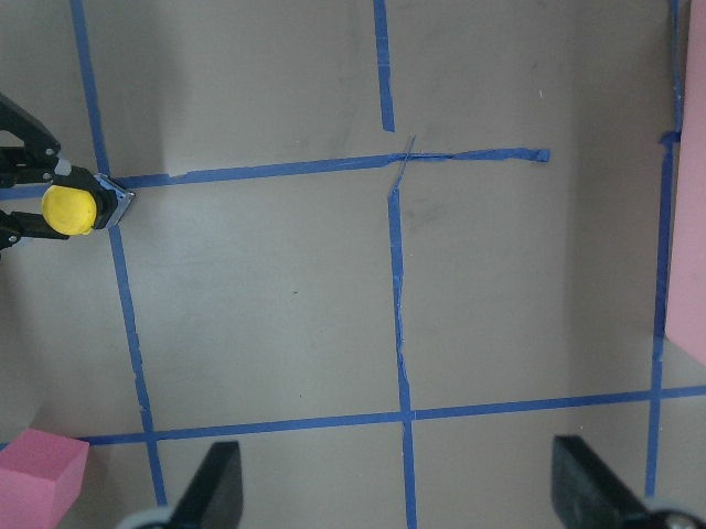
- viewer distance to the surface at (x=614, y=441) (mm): 494
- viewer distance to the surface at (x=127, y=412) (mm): 480
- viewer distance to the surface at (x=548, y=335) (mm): 470
